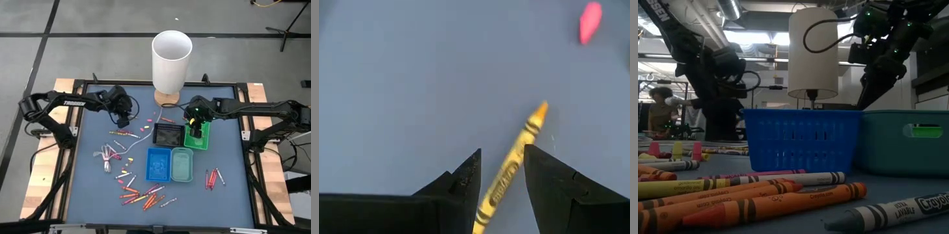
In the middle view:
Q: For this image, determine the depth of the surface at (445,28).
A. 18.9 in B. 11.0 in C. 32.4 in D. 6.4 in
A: D. 6.4 in
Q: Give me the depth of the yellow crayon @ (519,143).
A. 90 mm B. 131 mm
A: B. 131 mm
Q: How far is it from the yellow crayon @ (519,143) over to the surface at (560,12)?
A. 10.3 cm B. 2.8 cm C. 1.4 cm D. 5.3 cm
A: A. 10.3 cm
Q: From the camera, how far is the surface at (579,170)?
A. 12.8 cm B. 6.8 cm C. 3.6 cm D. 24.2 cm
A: A. 12.8 cm
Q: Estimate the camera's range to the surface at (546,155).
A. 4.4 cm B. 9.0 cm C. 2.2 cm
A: B. 9.0 cm
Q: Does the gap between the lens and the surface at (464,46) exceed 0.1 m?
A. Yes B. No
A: A. Yes
